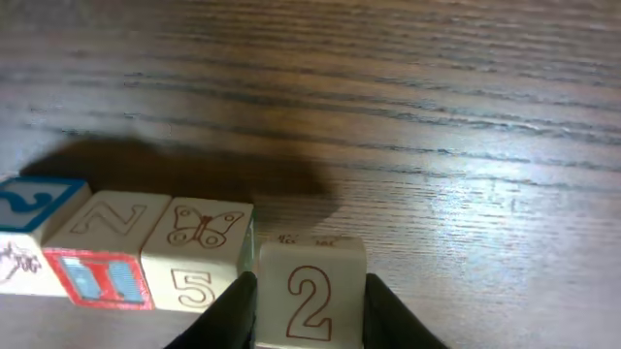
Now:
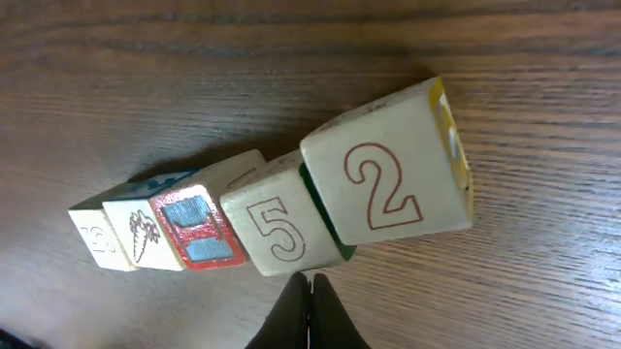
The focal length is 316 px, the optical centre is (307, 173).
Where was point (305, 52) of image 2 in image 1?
[330, 164]
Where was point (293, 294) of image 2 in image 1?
on the gripper
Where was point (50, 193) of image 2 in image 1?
out of view
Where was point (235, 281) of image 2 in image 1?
hidden
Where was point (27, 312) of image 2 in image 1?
out of view
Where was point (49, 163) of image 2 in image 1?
out of view
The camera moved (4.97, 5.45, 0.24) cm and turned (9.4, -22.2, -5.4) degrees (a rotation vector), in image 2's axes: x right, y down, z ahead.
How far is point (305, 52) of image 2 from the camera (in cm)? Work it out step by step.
Same point in image 1: (330, 164)
Lens distortion: small
Without the rotation = (330, 164) rotated by (-9.4, 22.2, 5.4) degrees = (463, 228)
Shift in y = 228 - 52 = 176 px
Pixels from centre = 228 - 173 = 55 px
Depth = (focal length * move down - pixels from centre * move ahead) / shift = (316 * 5.45 - 55 * 0.24) / 176 = (1722.2 - 13.2) / 176 = 1709 / 176 = 9.7 cm
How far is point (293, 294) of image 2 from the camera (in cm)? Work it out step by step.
Same point in image 1: it moves with the camera, so can't triangulate
Depth ~ 7.7 cm
